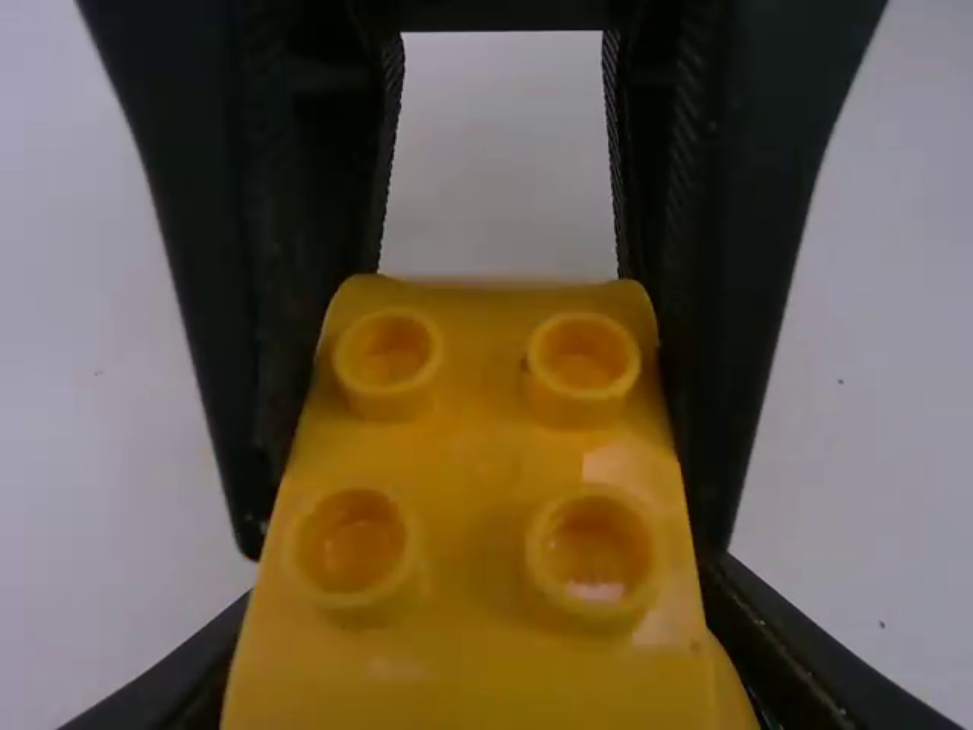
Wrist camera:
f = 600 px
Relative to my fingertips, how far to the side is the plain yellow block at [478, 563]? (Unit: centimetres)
0.2 cm to the left
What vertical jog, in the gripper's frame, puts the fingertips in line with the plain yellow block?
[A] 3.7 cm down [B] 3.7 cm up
B
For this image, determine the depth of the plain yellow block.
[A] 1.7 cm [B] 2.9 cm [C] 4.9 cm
C
